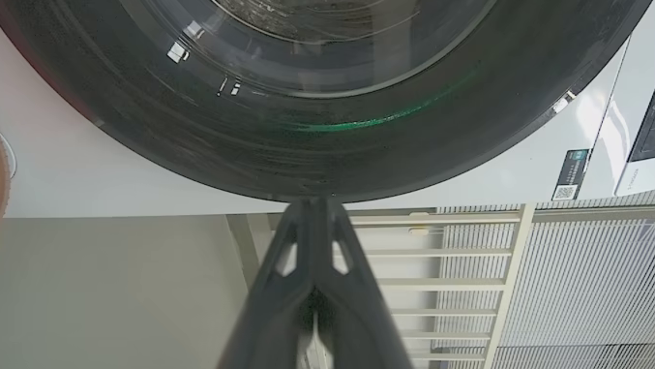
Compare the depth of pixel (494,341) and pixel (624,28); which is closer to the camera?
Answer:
pixel (624,28)
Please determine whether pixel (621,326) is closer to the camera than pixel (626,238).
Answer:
no
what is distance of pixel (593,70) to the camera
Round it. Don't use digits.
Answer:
thirty-six centimetres
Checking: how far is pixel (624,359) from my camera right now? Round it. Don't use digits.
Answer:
two hundred forty-three centimetres
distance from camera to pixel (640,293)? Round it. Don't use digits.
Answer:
two hundred twelve centimetres
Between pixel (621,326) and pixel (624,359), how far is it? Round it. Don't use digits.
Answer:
twenty-nine centimetres
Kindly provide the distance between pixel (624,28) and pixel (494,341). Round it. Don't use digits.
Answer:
two hundred six centimetres
